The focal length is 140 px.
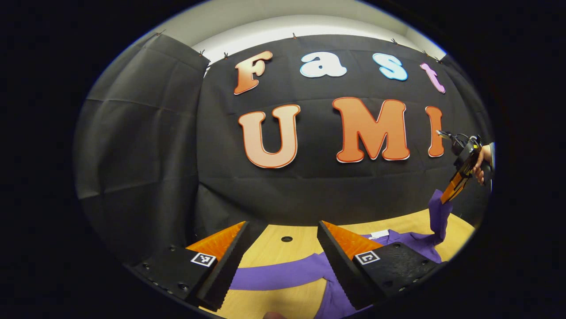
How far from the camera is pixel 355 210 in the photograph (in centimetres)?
65.9

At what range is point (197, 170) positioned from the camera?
84.2 cm

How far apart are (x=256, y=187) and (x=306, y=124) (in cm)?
47.0

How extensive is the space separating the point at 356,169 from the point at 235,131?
0.692 m

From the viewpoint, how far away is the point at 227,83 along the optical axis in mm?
809

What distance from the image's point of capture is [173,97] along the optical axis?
60.4 centimetres

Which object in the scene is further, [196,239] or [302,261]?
[196,239]

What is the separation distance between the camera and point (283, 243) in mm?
588

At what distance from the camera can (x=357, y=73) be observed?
523 millimetres

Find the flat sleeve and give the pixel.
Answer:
(283, 272)

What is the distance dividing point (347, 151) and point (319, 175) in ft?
0.623

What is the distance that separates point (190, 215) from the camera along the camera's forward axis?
698 millimetres

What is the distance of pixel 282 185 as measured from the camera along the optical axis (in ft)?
2.427

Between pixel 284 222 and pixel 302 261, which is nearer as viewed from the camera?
pixel 302 261

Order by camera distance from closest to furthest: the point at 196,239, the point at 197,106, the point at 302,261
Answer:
the point at 302,261 → the point at 196,239 → the point at 197,106

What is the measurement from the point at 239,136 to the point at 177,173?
0.457m

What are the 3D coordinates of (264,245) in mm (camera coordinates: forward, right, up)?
(573, -86, -460)

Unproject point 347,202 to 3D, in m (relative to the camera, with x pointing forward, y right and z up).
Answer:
(0.657, 0.342, -0.241)
